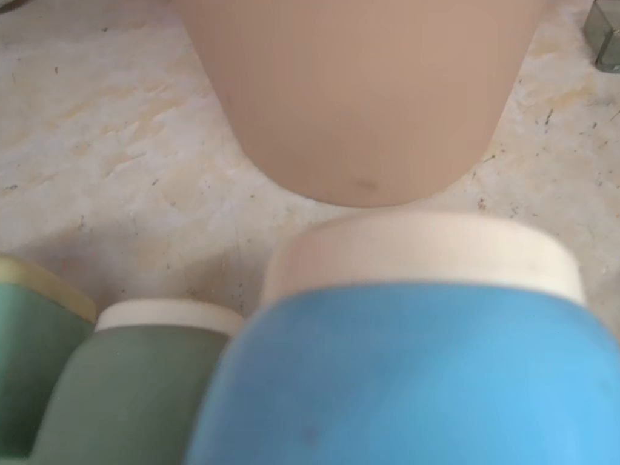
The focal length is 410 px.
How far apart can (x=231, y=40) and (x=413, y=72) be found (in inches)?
2.99

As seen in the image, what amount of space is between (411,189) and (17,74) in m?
0.284

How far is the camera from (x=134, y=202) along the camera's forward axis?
0.903 feet

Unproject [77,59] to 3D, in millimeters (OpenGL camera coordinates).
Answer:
(-158, 116, -343)

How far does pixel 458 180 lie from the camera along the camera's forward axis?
0.833 ft

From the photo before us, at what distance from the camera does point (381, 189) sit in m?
0.233

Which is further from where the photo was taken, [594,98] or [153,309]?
[594,98]

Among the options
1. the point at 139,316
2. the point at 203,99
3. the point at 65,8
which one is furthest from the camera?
the point at 65,8

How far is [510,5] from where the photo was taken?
0.481ft

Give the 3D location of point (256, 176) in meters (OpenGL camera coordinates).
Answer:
(-0.030, 0.034, -0.275)

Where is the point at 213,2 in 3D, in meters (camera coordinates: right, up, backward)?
(-0.035, 0.083, -0.170)

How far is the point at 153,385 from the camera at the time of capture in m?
0.138

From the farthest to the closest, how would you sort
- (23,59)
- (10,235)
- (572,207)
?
(23,59), (10,235), (572,207)

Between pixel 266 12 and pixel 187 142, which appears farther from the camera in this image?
pixel 187 142

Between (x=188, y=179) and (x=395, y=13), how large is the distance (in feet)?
0.575

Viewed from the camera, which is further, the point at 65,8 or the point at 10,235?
the point at 65,8

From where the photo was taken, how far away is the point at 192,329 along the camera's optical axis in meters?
0.145

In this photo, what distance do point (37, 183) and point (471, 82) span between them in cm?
25.6

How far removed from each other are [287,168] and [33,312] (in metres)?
0.124

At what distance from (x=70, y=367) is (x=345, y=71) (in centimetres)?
13.1

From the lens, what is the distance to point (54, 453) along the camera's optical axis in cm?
13.4

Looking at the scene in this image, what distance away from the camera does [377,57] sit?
0.159m

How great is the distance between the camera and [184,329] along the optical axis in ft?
0.477
